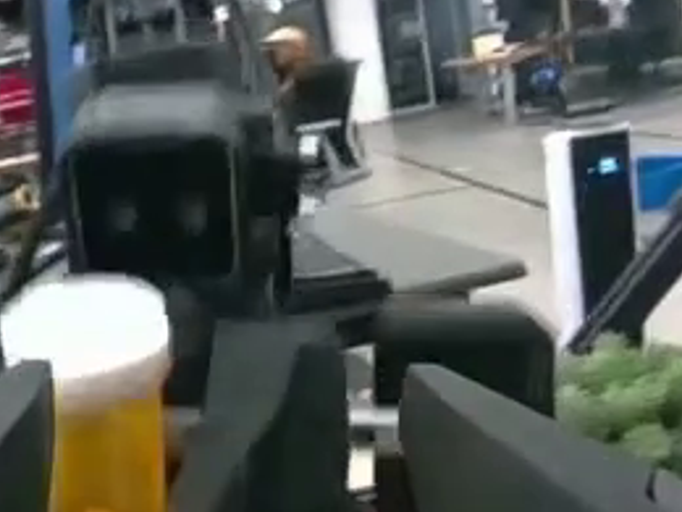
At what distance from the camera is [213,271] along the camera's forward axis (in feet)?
0.751

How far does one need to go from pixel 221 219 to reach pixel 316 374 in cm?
5.0

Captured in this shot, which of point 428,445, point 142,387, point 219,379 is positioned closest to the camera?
point 428,445

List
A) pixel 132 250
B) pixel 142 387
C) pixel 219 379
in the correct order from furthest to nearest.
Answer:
pixel 132 250
pixel 219 379
pixel 142 387

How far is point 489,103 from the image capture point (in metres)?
5.725

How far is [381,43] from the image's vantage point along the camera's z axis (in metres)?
5.537

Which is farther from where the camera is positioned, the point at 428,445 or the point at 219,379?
the point at 219,379

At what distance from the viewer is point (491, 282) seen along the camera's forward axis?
3.347 ft

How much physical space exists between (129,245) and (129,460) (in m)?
0.095

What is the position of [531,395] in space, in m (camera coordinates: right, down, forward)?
(0.042, 0.032, 0.211)

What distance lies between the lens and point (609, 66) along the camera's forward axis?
5755 mm

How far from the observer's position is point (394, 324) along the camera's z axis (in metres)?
0.212

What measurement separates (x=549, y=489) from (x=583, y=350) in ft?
1.641

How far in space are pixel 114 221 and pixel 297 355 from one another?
62 millimetres

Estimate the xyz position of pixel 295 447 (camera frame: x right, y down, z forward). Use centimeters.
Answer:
(-1.1, 4.4, 19.8)

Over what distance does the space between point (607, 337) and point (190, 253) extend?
0.367m

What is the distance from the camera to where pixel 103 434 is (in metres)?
0.133

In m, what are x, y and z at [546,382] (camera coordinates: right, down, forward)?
(0.046, 0.029, 0.212)

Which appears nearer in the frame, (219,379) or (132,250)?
(219,379)

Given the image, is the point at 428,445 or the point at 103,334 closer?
the point at 428,445

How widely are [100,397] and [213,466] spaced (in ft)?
0.153

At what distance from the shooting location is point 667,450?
455mm

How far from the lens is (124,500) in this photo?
139 millimetres
